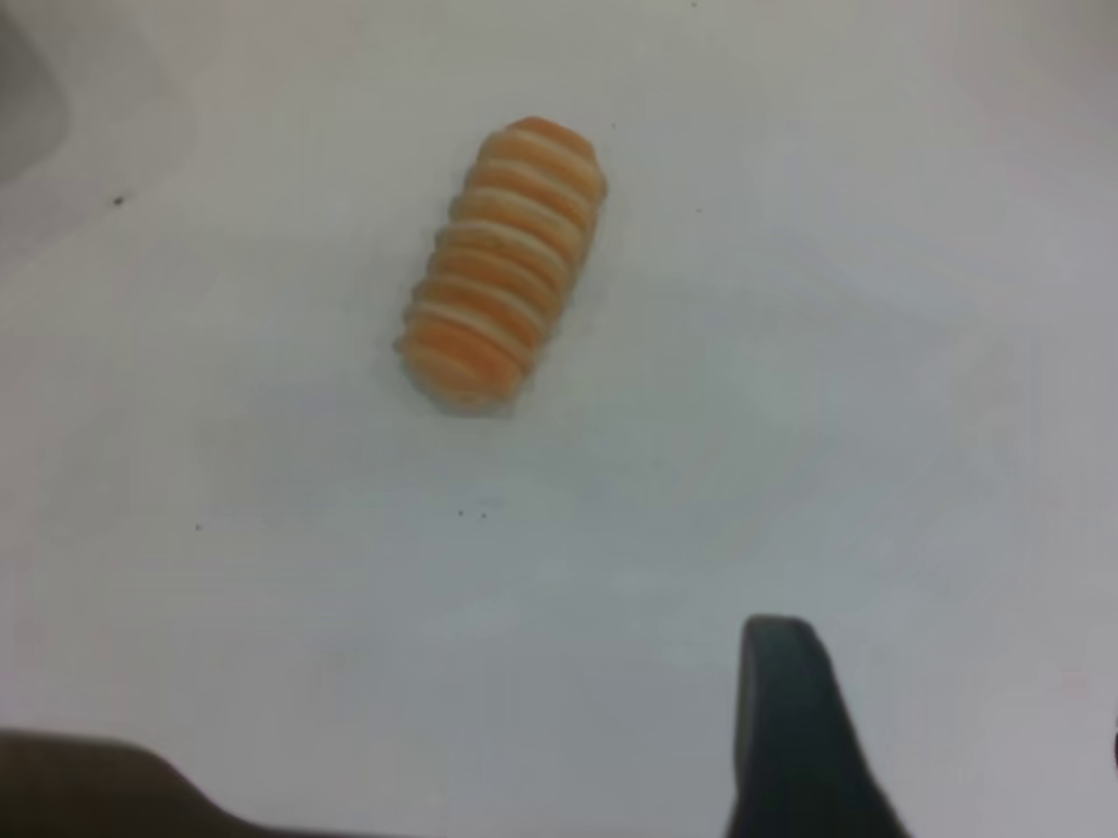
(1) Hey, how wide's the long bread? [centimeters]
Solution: 6.3 cm
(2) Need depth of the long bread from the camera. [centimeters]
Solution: 45.4 cm
